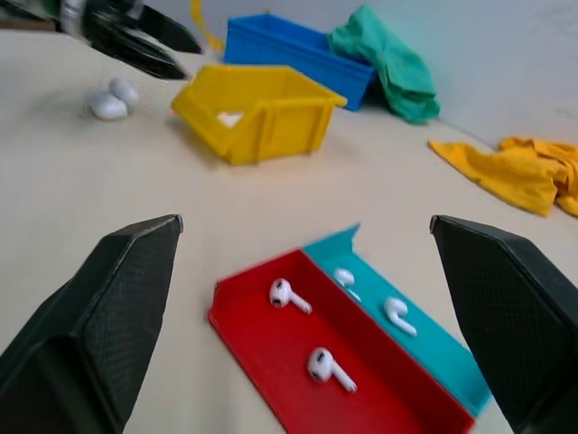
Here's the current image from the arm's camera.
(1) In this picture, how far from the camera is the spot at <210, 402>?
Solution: The camera is 19.6 centimetres from the spot at <210, 402>.
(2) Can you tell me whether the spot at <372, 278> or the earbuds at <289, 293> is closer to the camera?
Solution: The earbuds at <289, 293>, by the look of it.
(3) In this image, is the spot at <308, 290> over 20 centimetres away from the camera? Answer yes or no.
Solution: Yes
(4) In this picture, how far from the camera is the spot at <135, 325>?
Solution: Its depth is about 7.1 centimetres.
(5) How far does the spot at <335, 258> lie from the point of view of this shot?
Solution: It's roughly 30.8 centimetres from the lens.
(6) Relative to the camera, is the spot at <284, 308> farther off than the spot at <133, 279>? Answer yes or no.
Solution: Yes
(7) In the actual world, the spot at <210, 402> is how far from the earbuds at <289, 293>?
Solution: roughly 8.9 centimetres
